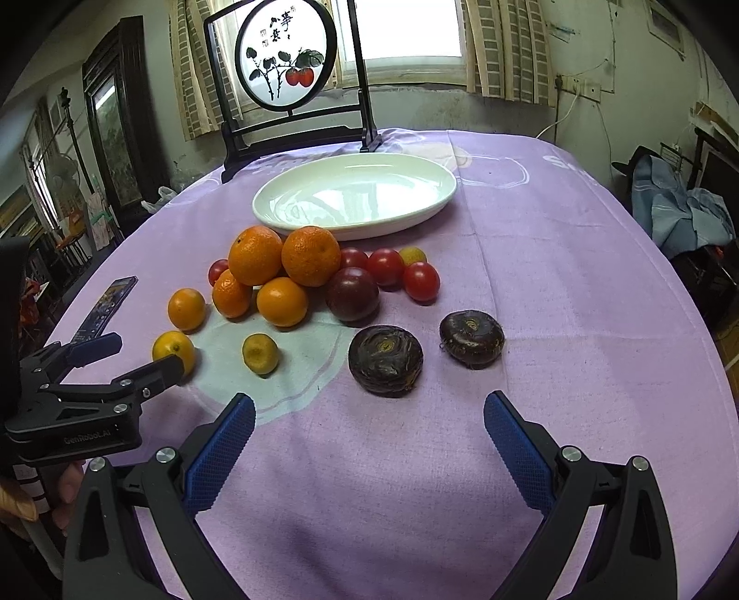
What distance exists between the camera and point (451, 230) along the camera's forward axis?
0.916 feet

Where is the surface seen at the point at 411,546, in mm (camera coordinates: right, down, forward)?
(20, 112, 102)

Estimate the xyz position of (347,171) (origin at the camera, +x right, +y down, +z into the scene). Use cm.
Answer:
(-3.7, -22.3, 40.5)

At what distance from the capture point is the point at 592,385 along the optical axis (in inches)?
5.51

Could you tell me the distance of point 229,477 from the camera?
5.25 inches

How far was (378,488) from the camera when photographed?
12.6 centimetres

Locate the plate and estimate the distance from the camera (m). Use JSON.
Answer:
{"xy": [356, 193], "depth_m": 0.359}

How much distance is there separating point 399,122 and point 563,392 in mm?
1182

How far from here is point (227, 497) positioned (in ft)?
0.41

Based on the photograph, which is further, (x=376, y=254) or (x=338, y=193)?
(x=338, y=193)

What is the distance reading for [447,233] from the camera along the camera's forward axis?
0.906ft

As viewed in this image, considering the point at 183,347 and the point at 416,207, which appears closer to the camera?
the point at 183,347

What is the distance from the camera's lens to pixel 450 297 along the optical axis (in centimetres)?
21.4

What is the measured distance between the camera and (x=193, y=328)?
0.22 metres

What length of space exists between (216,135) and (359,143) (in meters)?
1.07

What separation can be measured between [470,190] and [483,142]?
25.8 centimetres

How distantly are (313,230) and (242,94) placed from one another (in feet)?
4.22

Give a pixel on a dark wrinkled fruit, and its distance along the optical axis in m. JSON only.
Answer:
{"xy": [385, 358], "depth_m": 0.158}

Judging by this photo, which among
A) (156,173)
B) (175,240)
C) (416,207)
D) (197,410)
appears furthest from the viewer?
(156,173)
